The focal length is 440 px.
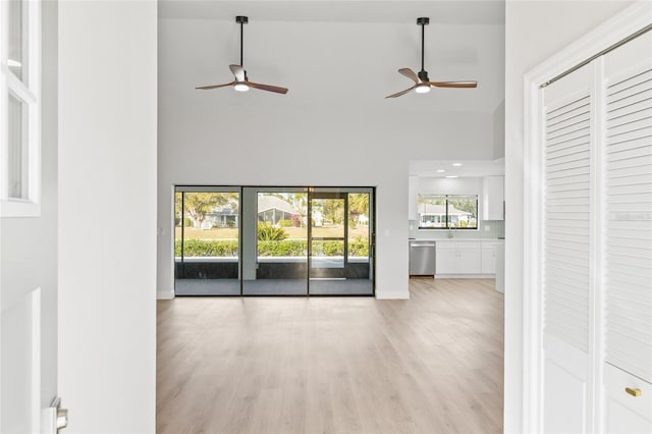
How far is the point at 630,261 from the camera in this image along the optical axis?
1506 mm

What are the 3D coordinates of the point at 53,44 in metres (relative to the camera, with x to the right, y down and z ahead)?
(-0.55, -0.35, 0.90)

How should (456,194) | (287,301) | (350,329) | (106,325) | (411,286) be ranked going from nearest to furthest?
(106,325) < (350,329) < (287,301) < (411,286) < (456,194)

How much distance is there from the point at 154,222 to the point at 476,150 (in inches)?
262

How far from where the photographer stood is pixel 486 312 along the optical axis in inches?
261

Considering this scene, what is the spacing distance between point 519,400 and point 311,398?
1578 millimetres

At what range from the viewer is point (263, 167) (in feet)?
25.2

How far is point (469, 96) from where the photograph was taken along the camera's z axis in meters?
7.35

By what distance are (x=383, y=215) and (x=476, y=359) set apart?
3.72 metres

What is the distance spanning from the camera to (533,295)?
2.10 m

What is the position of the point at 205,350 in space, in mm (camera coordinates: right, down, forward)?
(-1239, 1375, 4566)

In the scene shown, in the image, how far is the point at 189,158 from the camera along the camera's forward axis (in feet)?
25.1

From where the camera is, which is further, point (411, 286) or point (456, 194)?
point (456, 194)

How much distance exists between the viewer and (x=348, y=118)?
7711mm

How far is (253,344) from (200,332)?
916 millimetres

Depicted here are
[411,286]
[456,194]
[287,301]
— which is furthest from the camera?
[456,194]

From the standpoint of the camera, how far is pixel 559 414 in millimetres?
1944

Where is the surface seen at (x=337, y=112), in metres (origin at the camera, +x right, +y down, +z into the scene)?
(0.20, -1.81, 7.70)

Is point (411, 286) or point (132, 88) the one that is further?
point (411, 286)

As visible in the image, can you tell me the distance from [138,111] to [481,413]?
2862 millimetres

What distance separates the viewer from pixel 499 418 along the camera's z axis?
2992mm

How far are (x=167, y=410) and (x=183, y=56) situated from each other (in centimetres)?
513

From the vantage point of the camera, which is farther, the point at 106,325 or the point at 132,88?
the point at 132,88
